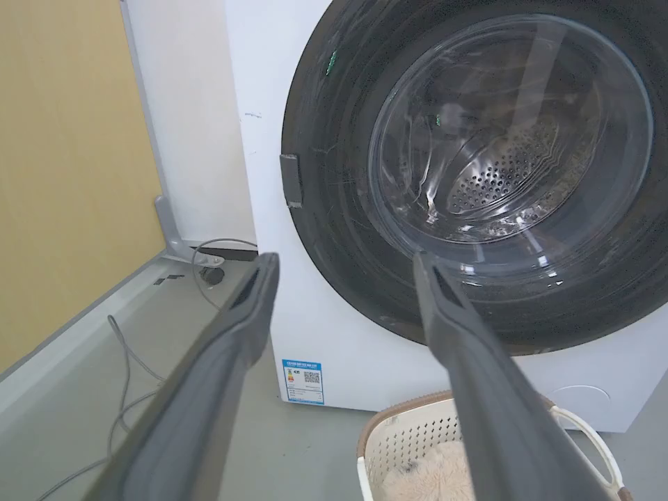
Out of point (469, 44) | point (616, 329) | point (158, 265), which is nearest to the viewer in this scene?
point (469, 44)

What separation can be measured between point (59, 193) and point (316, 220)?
679 mm

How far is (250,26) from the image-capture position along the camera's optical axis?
1.152ft

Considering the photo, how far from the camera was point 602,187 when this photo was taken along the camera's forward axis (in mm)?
390

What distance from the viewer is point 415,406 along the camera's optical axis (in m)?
0.488

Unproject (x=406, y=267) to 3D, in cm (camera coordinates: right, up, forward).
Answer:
(9.6, -2.3, 44.6)

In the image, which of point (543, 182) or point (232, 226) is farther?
point (232, 226)

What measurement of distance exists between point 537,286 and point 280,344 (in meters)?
0.394

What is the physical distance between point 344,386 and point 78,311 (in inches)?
26.83

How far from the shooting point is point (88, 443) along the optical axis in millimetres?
634

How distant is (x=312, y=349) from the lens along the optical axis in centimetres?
56.5

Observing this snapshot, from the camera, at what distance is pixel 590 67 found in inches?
12.52

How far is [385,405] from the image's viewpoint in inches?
23.76

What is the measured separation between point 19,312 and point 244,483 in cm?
57.2

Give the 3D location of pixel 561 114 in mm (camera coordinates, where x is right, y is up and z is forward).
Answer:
(259, 155, 365)

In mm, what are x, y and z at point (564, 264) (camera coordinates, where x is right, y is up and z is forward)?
(291, -18, 412)

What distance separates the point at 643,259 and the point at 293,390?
1.831 ft

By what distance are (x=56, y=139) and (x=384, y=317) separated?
78.7cm

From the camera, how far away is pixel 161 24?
34.29 inches

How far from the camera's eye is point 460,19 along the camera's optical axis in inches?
11.94

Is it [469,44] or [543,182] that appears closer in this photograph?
[469,44]

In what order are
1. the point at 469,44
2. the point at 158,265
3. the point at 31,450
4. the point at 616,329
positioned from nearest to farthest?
the point at 469,44
the point at 616,329
the point at 31,450
the point at 158,265
